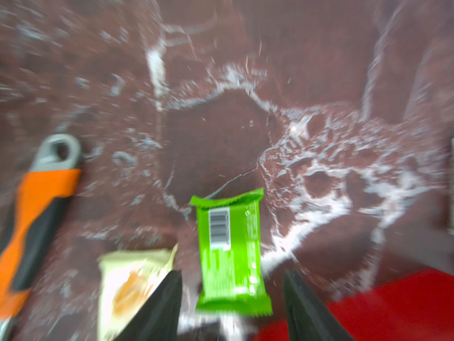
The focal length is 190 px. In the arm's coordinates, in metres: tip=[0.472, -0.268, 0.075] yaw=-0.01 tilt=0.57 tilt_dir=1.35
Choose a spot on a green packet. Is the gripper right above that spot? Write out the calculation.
Green packet: at (230, 236)
Spot straight below the gripper: (224, 251)
Gap right in the picture: about 0.004 m
Gap up in the picture: about 0.010 m
Picture right, in the arm's axes = (cos(yaw), sin(yaw)) = (cos(-0.01), sin(-0.01)) = (1.000, -0.010)
Picture up, in the arm's axes = (-sin(yaw), cos(yaw)) = (0.010, 1.000)
Move = gap right * picture right + gap up * picture up = 0.004 * (1.000, -0.010) + 0.010 * (0.010, 1.000) = (0.004, 0.010) m
Target = tip + move = (0.472, -0.268) + (0.004, 0.010) = (0.476, -0.258) m
Length of the move = sqrt(0.004^2 + 0.010^2) = 0.011 m
Lined up (within 0.02 m)? 0.011 < 0.02, so yes
